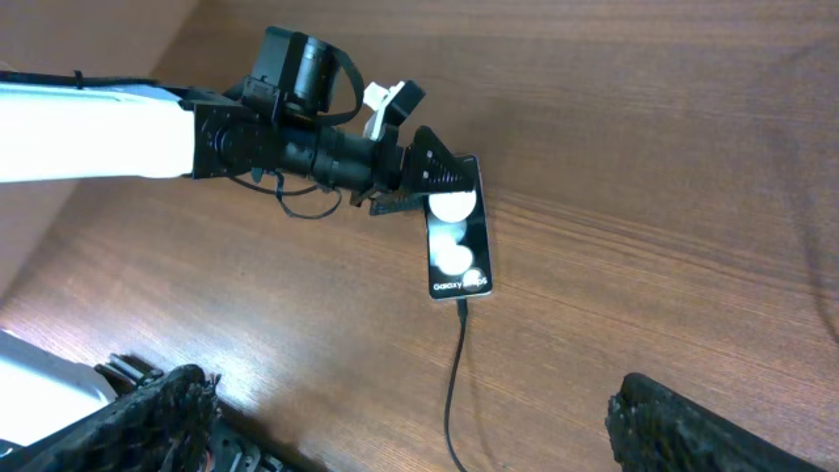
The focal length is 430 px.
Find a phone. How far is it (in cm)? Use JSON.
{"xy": [455, 211], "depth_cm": 48.3}
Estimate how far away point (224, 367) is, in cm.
53.2
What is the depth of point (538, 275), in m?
0.445
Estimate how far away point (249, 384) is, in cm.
51.0
